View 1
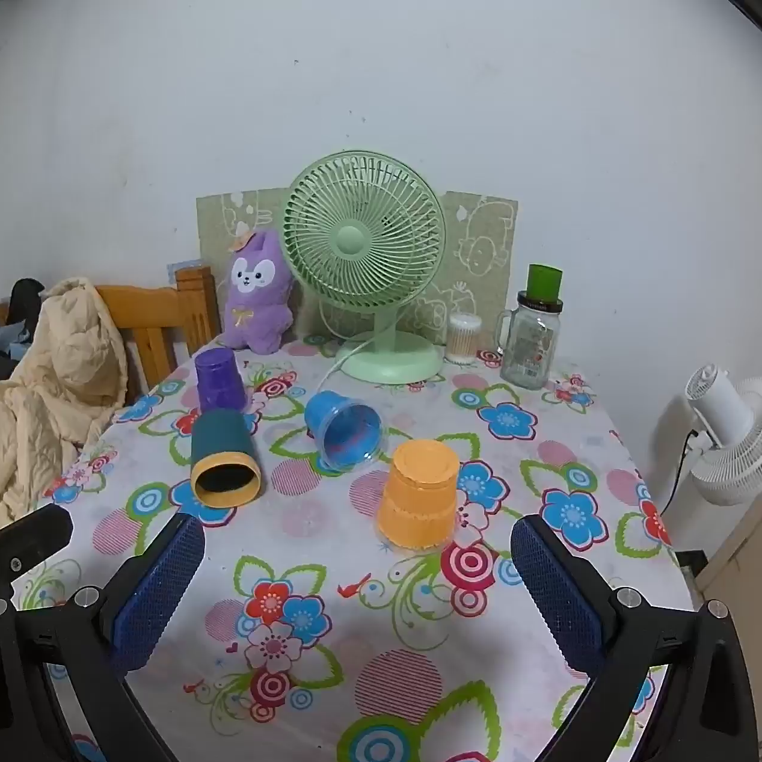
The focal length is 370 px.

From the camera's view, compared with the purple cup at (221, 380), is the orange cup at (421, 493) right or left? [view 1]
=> right
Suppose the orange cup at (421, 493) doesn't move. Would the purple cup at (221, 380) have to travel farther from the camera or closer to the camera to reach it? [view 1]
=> closer
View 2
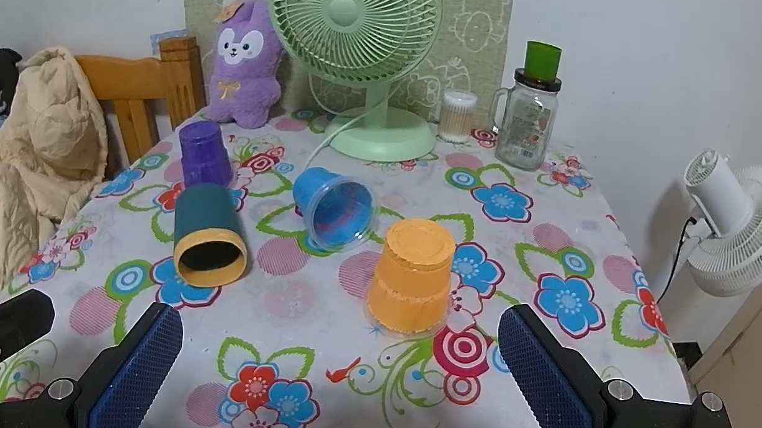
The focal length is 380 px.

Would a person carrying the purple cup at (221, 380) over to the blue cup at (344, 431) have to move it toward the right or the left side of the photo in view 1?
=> right
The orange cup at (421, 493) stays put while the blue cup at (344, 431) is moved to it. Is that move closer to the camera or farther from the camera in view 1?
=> closer
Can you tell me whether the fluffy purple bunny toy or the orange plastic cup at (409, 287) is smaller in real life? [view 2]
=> orange plastic cup
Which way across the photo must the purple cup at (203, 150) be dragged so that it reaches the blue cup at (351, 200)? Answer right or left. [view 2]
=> right
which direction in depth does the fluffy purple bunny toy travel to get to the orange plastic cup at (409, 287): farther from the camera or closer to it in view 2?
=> closer
